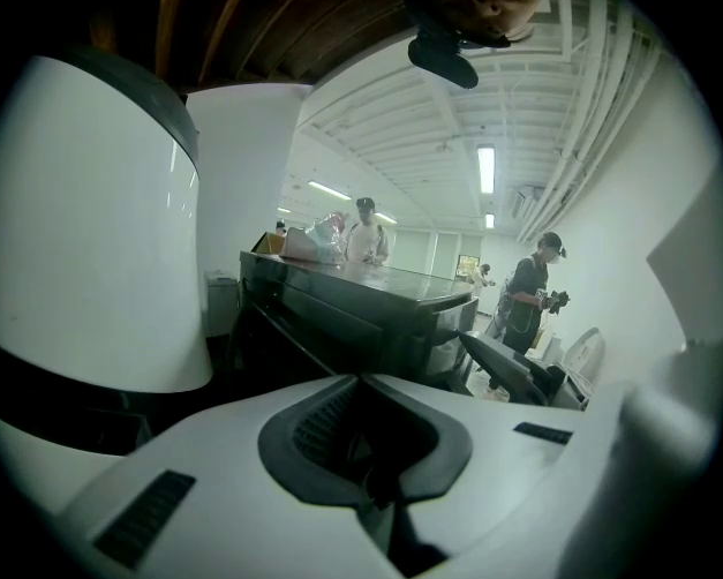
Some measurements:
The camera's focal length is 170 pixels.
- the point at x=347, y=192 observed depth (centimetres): 418.0
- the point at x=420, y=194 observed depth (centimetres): 380.8
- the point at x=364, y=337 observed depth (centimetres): 16.8
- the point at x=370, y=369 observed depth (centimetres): 16.4
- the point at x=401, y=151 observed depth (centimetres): 228.1
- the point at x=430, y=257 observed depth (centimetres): 514.2
